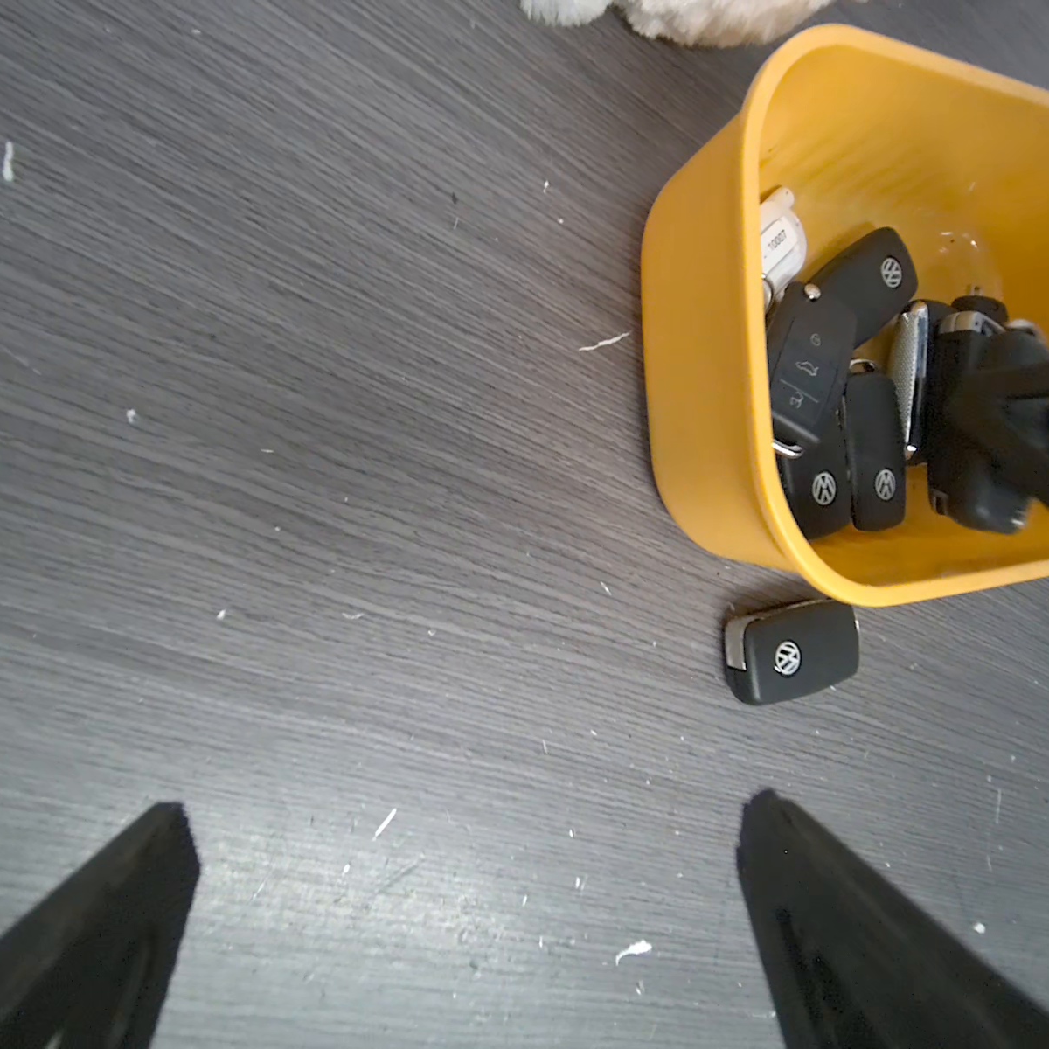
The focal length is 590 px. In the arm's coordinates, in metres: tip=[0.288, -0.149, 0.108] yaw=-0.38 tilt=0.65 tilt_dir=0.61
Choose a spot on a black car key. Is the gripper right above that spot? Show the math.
Black car key: at (792, 649)
Going straight down, the gripper lands at: (341, 697)
Offset right in the image ≈ 0.171 m
Offset up in the image ≈ 0.006 m
Image right, in the arm's axes = (cos(yaw), sin(yaw)) = (cos(-0.38), sin(-0.38)) = (0.929, -0.371)
Image up, in the arm's axes = (-sin(yaw), cos(yaw)) = (0.371, 0.929)
Move = offset right × image right + offset up × image up = 0.171 × (0.929, -0.371) + 0.006 × (0.371, 0.929) = (0.161, -0.058) m
Goal = tip + move = (0.288, -0.149) + (0.161, -0.058) = (0.449, -0.207) m
Distance to move = √(0.161² + (-0.058)²) = 0.171 m
Lined up (within 0.02 m)? 0.171 ≥ 0.02, so no
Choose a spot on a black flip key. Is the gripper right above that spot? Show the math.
Black flip key: at (868, 399)
Going straight down, the gripper lands at: (341, 697)
Offset right in the image ≈ 0.215 m
Offset up in the image ≈ 0.102 m
Image right, in the arm's axes = (cos(yaw), sin(yaw)) = (cos(-0.38), sin(-0.38)) = (0.929, -0.371)
Image up, in the arm's axes = (-sin(yaw), cos(yaw)) = (0.371, 0.929)
Move = offset right × image right + offset up × image up = 0.215 × (0.929, -0.371) + 0.102 × (0.371, 0.929) = (0.238, 0.015) m
Goal = tip + move = (0.288, -0.149) + (0.238, 0.015) = (0.526, -0.134) m
Distance to move = √(0.238² + 0.015²) = 0.238 m
Lined up (within 0.02 m)? 0.238 ≥ 0.02, so no
